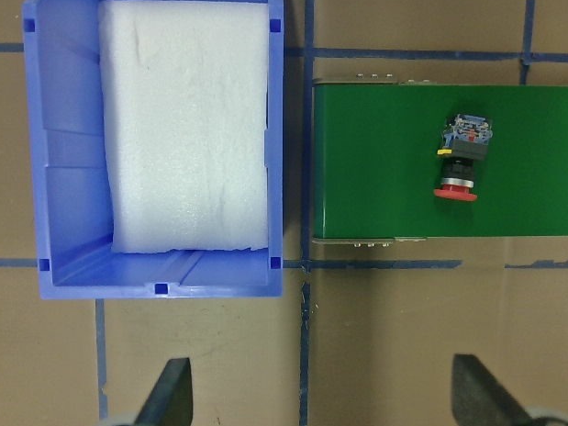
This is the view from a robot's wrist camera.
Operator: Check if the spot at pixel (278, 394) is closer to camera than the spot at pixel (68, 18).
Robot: nope
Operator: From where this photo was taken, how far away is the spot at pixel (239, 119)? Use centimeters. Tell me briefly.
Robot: About 44.5 centimetres from the camera.
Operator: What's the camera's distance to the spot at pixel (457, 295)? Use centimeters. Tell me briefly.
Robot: Approximately 51.0 centimetres.
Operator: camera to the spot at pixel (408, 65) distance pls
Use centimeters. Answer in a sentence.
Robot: The depth is 47.6 centimetres.
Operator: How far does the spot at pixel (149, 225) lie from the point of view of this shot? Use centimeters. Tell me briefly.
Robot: Close to 45.2 centimetres.
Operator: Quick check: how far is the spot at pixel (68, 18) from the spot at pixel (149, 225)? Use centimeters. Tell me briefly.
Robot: About 20.6 centimetres apart.
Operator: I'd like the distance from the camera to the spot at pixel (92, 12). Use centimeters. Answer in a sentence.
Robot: I'd estimate 42.2 centimetres.
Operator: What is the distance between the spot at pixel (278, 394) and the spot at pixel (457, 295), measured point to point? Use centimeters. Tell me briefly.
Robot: ~24.7 centimetres
